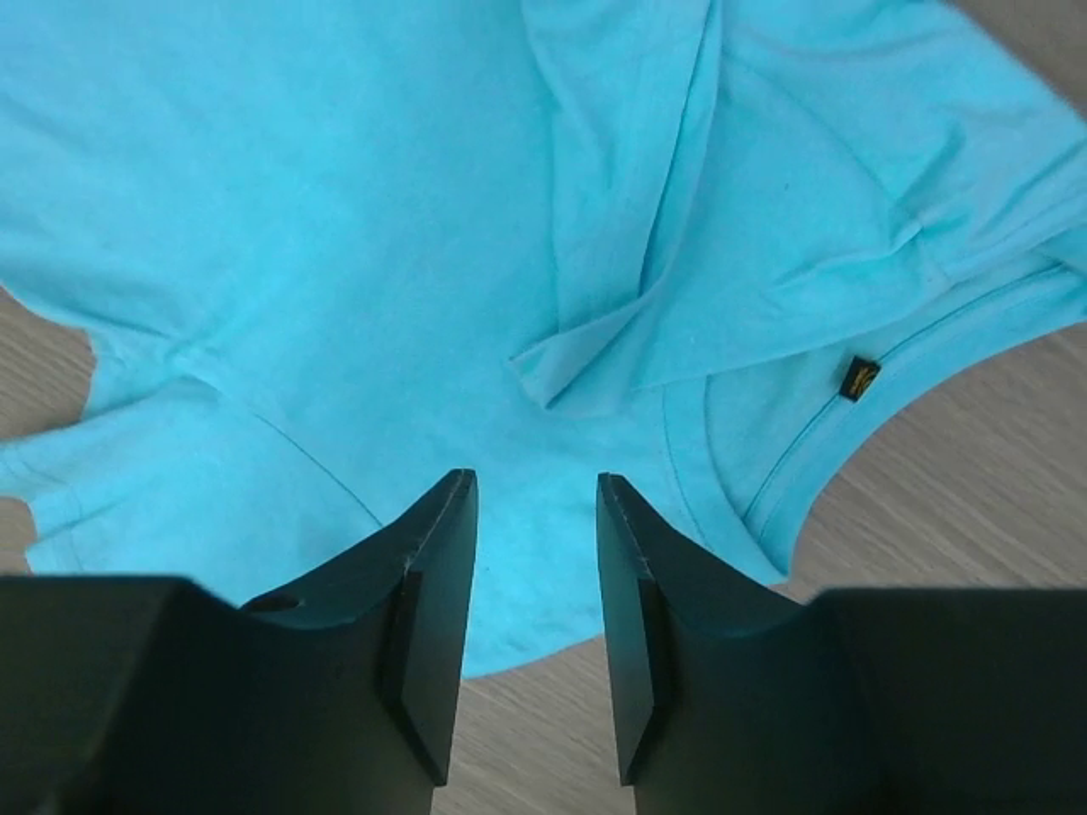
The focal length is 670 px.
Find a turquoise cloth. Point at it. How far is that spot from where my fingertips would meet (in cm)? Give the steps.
Where the fingertips would meet: pixel (533, 487), depth ≈ 14.9 cm
Turquoise cloth: pixel (367, 247), depth ≈ 25.5 cm
Forward = object depth - fingertip depth = 25.5 - 14.9 = 10.6 cm
Right of the fingertips ≈ -6.6 cm
Down from the fingertips ≈ -7.9 cm
Straight-line distance = √(forward² + right² + down²) = √(10.6² + (-6.6)² + (-7.9)²) = 14.8 cm
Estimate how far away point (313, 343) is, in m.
0.263
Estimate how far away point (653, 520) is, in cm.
11.1
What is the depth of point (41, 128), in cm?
25.0
